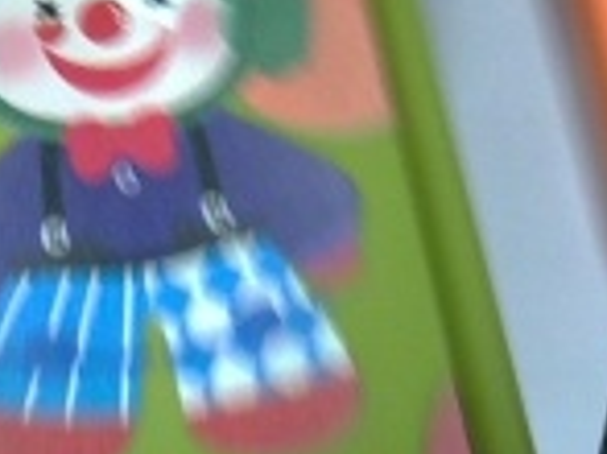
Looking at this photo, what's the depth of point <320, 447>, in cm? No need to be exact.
Depth: 9 cm.
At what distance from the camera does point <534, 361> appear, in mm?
Estimated at 182 mm.
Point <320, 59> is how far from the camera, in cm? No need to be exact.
I'd estimate 10 cm.
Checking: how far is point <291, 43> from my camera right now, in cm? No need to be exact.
10 cm.
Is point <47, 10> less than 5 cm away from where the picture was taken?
No
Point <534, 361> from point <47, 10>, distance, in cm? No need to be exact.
I'd say 12 cm.
